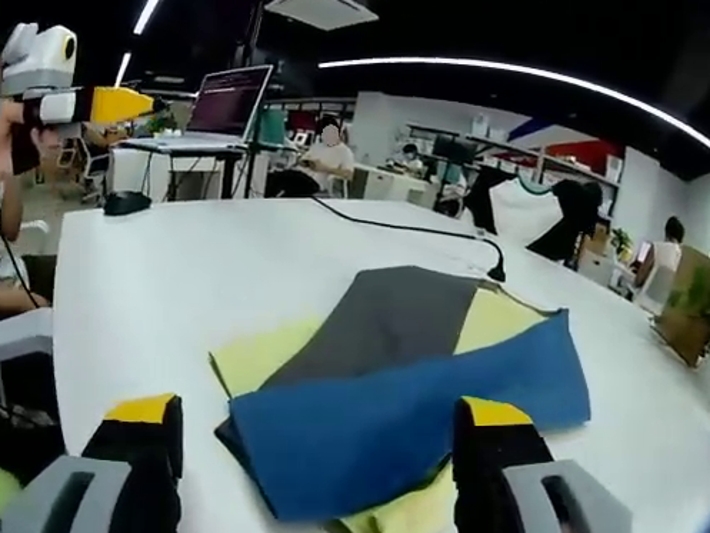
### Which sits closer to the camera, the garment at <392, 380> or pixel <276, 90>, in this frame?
The garment at <392, 380>.

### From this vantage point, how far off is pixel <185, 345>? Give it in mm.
186 millimetres.

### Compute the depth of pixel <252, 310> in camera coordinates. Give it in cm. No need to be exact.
25 centimetres.

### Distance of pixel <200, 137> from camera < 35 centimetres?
No.

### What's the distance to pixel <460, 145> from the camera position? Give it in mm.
3631 millimetres.

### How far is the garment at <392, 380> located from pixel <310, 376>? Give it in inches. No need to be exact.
2 inches.

